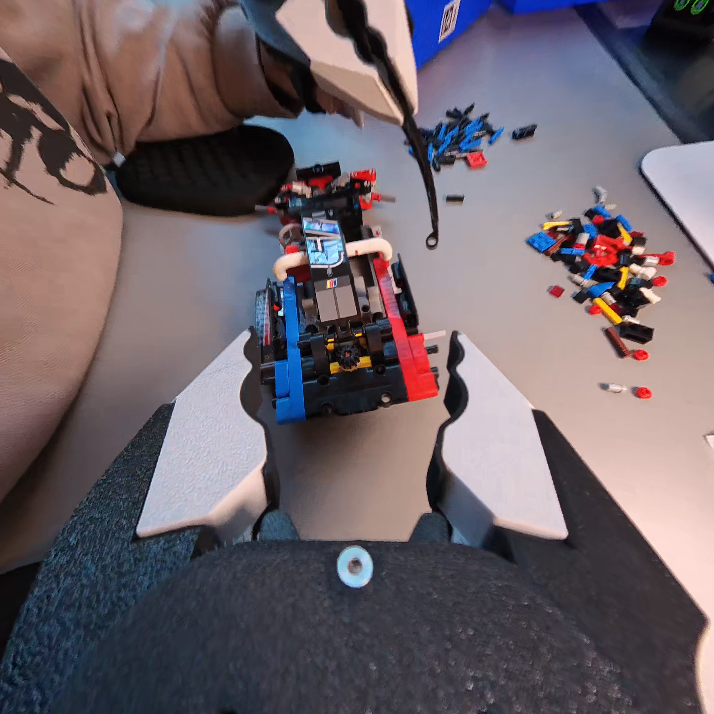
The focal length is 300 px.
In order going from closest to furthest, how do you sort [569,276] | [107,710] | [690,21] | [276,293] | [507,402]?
1. [107,710]
2. [507,402]
3. [276,293]
4. [569,276]
5. [690,21]

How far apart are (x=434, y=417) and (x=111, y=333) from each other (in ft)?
0.897

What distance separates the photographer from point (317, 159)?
33.1 cm

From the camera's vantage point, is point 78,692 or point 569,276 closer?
point 78,692

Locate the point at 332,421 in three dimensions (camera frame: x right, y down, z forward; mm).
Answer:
(-17, 45, 208)

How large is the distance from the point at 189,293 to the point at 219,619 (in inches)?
10.76

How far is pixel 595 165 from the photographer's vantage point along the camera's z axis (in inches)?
11.37

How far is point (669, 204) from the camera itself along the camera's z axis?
256mm

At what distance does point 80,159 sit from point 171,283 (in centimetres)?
11.8

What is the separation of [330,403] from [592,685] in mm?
133

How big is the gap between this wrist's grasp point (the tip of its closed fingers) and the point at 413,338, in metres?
0.039

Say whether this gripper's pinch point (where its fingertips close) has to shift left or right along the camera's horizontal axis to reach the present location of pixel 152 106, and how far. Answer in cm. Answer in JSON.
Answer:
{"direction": "left", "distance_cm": 20.9}

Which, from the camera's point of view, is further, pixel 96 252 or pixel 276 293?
pixel 96 252

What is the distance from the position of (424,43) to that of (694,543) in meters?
0.525

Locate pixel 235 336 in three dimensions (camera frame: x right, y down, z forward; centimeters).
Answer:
(-9.9, -1.7, 24.4)

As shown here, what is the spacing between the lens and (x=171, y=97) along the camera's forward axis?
0.301 m

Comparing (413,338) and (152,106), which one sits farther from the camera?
(152,106)

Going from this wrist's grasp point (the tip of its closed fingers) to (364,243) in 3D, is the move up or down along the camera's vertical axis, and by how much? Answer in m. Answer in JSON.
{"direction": "up", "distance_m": 0.056}

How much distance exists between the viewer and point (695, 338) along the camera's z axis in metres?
0.210

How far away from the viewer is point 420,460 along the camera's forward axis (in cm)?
19.2

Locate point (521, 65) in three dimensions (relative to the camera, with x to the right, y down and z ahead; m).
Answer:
(0.203, -0.361, 0.370)

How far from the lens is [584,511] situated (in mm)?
62

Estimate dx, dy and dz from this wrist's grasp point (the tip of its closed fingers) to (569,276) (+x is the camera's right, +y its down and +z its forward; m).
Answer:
(0.170, -0.050, 0.087)

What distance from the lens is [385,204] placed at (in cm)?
29.2

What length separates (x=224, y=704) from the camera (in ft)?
0.121

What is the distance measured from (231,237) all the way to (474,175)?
0.247 meters

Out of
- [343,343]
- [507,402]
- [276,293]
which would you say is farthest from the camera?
[276,293]
